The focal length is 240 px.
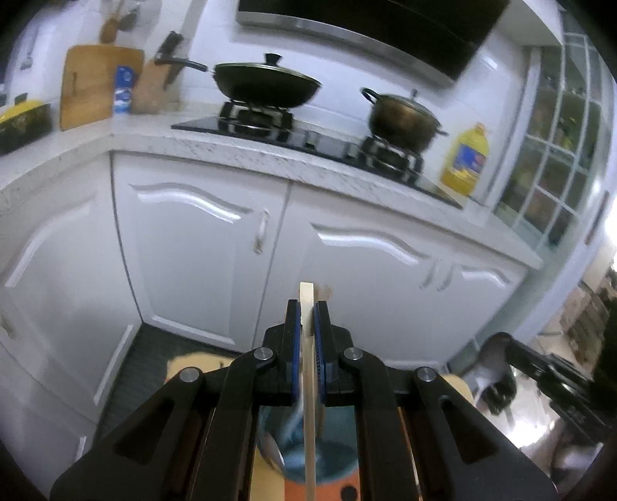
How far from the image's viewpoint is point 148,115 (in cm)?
59.4

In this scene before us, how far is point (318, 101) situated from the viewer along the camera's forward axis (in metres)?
0.823

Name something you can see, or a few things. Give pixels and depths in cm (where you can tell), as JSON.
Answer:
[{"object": "teal utensil cup", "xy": [327, 459]}, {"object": "pale wooden chopstick", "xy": [307, 370], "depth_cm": 11.4}]

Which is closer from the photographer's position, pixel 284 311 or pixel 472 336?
pixel 284 311

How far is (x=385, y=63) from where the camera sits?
0.704m

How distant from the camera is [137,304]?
2.267 ft

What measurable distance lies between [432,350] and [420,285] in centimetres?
44.2

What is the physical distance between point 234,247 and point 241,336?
14.46 inches

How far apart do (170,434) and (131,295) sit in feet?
2.744

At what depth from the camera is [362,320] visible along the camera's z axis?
0.682 meters

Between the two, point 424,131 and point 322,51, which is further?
point 322,51

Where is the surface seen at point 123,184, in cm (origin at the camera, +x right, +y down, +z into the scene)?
(-44.2, -16.5, 43.9)

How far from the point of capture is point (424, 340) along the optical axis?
76.9 cm

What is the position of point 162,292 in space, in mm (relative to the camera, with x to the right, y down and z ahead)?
(-446, 129, 645)

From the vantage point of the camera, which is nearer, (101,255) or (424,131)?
(101,255)

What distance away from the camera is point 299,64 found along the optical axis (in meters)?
0.730

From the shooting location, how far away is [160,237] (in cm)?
52.7

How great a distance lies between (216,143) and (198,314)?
0.538 meters
